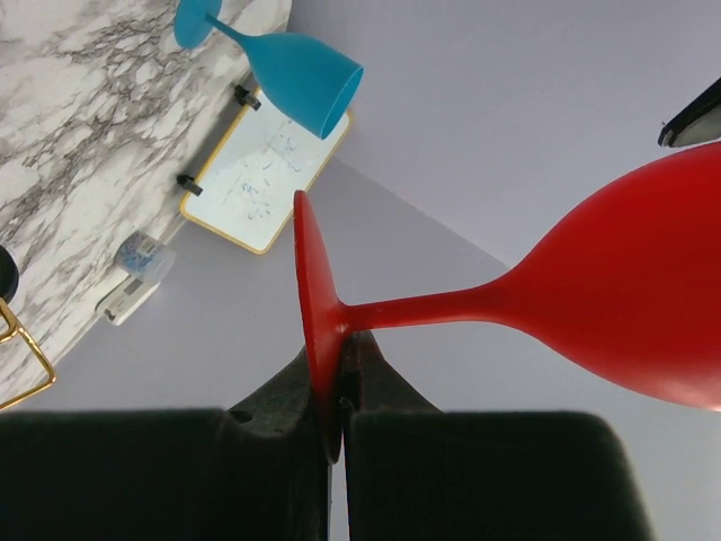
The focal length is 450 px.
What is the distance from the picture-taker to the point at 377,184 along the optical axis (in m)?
0.925

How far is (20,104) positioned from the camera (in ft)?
0.993

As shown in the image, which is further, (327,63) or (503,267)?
(503,267)

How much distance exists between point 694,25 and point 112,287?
31.00 inches

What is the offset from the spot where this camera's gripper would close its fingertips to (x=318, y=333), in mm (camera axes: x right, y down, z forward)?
(-3, -5, -54)

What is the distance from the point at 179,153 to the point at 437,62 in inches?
15.05

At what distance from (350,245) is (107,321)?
1.418 feet

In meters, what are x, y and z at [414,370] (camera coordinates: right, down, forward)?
(0.091, 0.173, 0.788)

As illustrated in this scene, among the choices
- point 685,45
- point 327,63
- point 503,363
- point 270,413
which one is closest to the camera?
point 270,413

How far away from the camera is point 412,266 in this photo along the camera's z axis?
2.890ft

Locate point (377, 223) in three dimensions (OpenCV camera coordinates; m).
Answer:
(0.031, -0.098, 0.895)

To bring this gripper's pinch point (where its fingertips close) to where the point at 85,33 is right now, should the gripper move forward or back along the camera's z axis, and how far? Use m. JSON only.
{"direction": "forward", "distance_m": 0.169}

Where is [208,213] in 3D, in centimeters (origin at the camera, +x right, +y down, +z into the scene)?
(-23.1, -8.8, 66.4)

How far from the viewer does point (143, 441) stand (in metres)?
0.033

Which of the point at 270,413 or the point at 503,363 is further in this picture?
the point at 503,363

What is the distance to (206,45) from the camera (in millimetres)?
479

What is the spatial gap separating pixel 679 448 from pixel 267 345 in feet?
2.676

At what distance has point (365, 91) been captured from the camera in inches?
29.14

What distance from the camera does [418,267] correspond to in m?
0.883

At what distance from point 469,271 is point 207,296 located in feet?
1.671

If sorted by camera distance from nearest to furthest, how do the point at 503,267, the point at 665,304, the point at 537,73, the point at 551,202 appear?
the point at 665,304 → the point at 537,73 → the point at 551,202 → the point at 503,267

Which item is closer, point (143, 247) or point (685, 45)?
point (685, 45)

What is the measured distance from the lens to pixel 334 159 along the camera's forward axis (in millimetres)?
917

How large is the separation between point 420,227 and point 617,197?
2.649 ft

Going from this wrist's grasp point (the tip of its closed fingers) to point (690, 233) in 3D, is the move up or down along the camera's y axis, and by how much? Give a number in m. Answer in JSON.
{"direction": "up", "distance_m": 0.027}

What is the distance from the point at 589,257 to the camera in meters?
0.114

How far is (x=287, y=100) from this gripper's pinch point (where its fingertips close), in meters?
0.331
